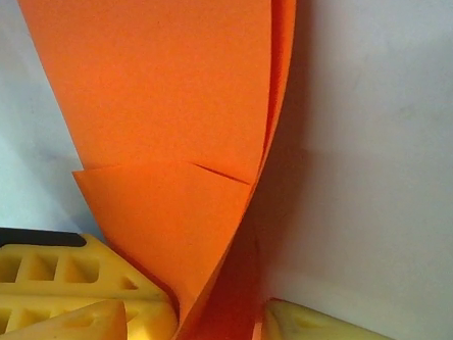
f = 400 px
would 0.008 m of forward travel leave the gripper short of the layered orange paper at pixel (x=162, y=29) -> yes
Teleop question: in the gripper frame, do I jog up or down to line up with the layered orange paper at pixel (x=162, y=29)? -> up
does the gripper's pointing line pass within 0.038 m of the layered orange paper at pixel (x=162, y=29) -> no
